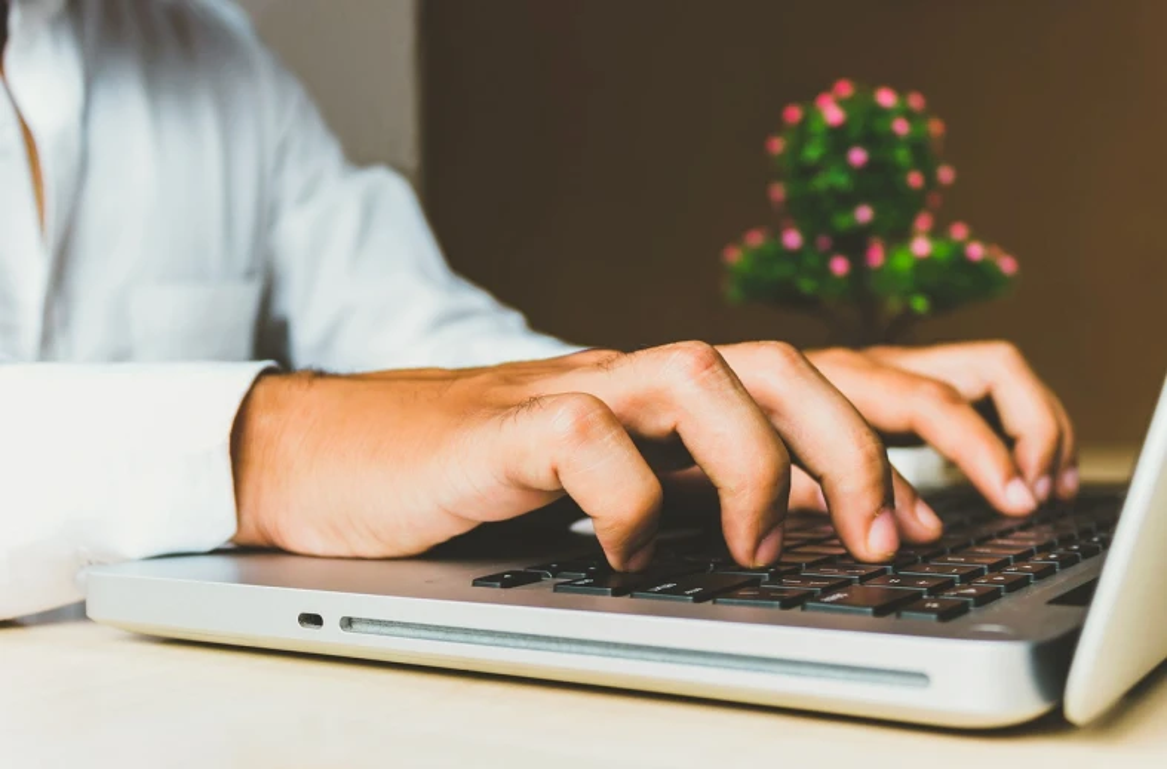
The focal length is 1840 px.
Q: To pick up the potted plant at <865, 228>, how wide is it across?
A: 139 mm
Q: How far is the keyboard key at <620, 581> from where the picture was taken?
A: 429 mm
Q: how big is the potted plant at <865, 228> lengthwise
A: 230 mm
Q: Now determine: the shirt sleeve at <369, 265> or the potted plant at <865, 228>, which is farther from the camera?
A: the potted plant
